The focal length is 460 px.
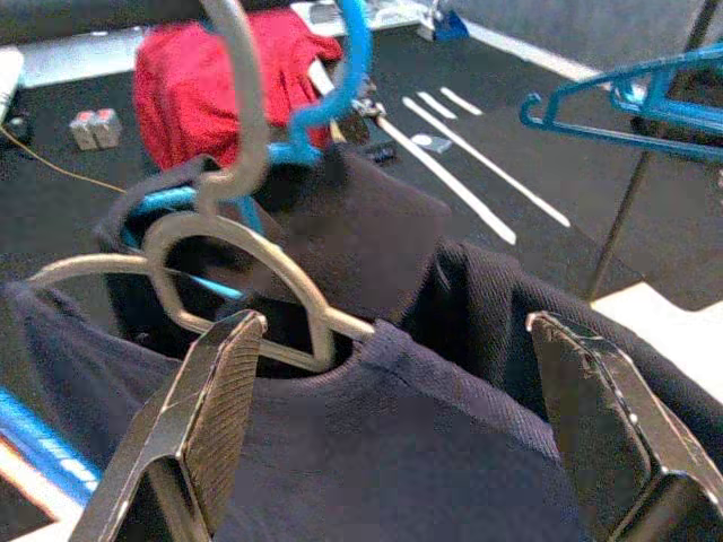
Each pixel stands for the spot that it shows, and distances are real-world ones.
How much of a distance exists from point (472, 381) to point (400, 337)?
2.5 centimetres

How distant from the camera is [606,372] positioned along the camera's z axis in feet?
0.261

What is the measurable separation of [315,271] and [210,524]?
3.21 inches

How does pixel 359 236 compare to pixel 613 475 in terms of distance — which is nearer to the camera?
pixel 613 475

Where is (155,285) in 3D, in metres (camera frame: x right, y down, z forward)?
(-0.084, 0.006, 0.186)

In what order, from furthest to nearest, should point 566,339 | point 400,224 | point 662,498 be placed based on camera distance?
point 400,224, point 566,339, point 662,498

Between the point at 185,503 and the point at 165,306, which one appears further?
the point at 165,306

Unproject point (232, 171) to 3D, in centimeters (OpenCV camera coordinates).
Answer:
(-3.9, -2.9, 13.7)

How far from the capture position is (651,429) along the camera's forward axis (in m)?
0.069

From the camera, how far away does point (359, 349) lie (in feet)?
0.464

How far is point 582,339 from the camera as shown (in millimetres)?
89

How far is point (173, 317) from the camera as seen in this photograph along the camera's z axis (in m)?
0.193

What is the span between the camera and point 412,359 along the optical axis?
0.137m

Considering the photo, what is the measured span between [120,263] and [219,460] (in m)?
0.131

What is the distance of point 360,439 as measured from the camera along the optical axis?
0.164 m

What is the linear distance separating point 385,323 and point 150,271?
10.0cm

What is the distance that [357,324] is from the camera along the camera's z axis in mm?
143

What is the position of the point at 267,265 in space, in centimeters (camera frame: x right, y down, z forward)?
(-3.2, -0.1, 15.2)

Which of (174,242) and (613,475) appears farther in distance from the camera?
(174,242)

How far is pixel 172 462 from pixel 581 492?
7.0 centimetres

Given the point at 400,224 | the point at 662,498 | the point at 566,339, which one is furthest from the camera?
the point at 400,224

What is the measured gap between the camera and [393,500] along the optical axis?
0.579ft
